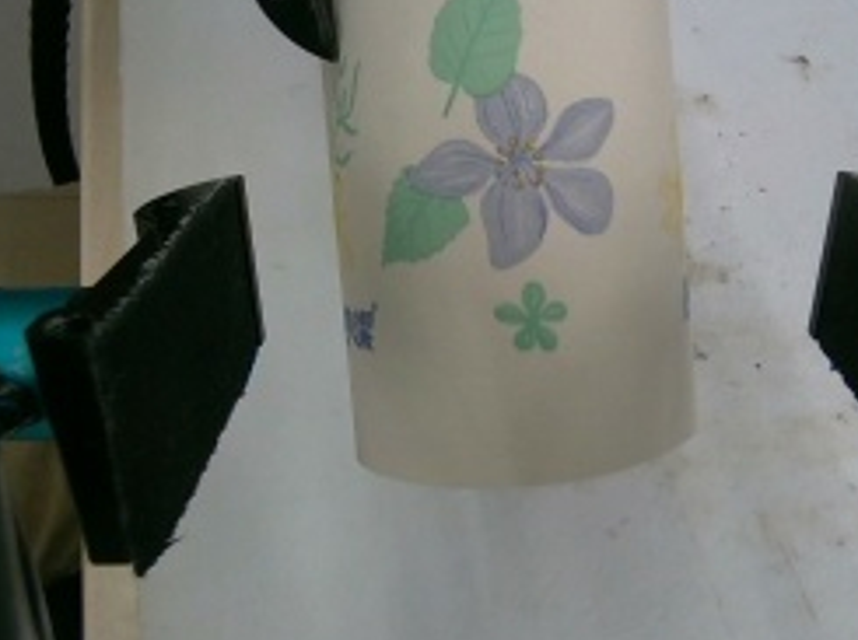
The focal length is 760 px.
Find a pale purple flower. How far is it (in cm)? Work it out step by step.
Position in the image: (523, 176)
Edges: (477, 109), (600, 232)
Span in the image = sqrt((600 - 477)^2 + (232 - 109)^2) = 174 px
Real span: about 2.2 cm
Depth = focal length * real span / span in the image = 760 * 2.2 / 174 = 9.6 cm
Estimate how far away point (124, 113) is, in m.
0.265
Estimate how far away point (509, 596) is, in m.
0.193
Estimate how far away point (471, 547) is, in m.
0.198
